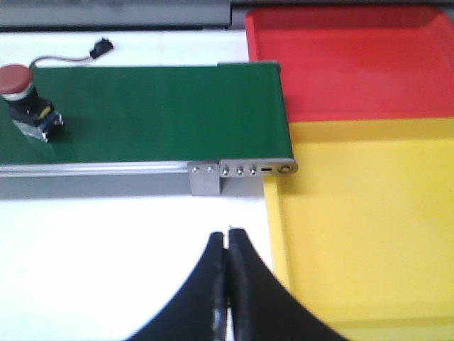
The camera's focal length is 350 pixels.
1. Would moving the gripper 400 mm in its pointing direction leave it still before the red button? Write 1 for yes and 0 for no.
0
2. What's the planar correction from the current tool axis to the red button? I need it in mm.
Left 192 mm / up 32 mm.
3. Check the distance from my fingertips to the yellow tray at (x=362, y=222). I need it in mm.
307 mm.
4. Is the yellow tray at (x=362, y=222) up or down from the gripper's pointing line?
Down.
